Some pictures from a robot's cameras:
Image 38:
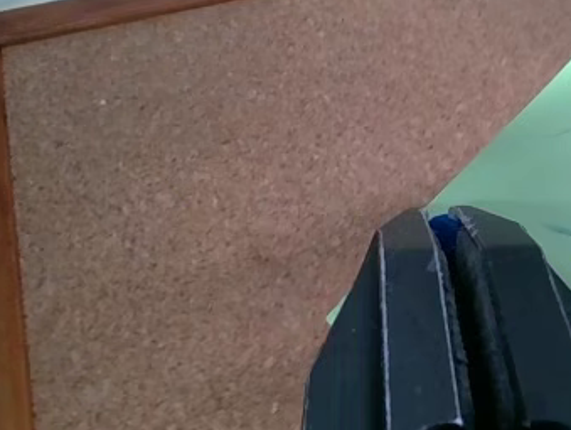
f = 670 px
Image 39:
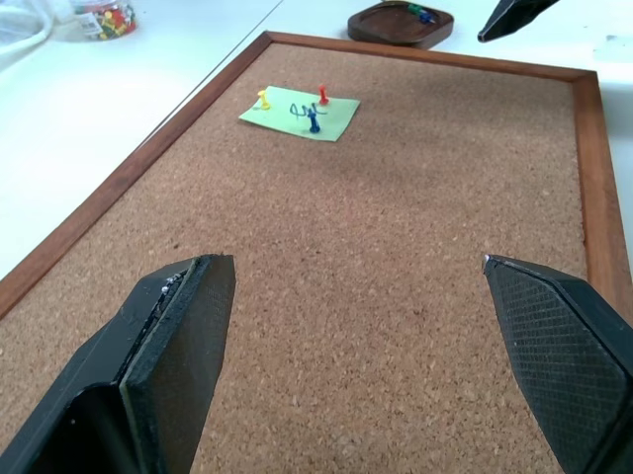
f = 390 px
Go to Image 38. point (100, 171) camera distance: 235 millimetres
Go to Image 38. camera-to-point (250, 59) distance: 261 millimetres
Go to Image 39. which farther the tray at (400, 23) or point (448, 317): The tray at (400, 23)
